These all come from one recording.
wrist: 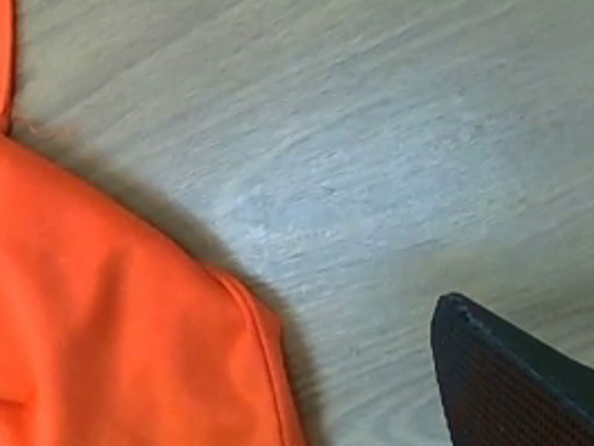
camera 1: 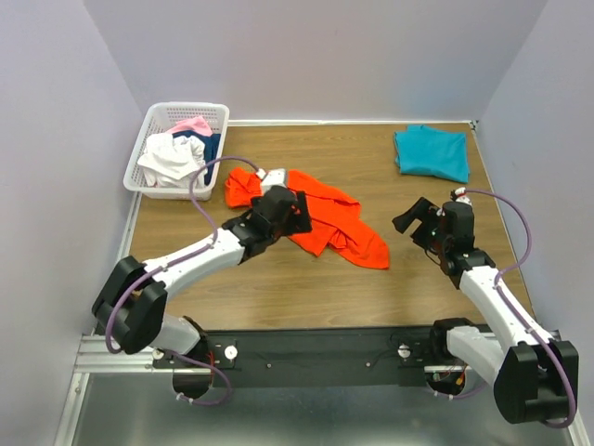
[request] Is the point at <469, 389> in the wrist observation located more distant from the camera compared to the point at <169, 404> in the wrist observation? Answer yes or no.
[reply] No
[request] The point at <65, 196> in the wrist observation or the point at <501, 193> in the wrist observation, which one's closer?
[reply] point at <501, 193> in the wrist observation
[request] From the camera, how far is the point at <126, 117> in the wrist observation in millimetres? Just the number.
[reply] 268
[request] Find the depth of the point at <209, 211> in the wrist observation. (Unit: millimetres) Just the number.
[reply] 256
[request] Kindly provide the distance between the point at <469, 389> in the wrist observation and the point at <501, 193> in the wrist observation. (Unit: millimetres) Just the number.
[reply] 96
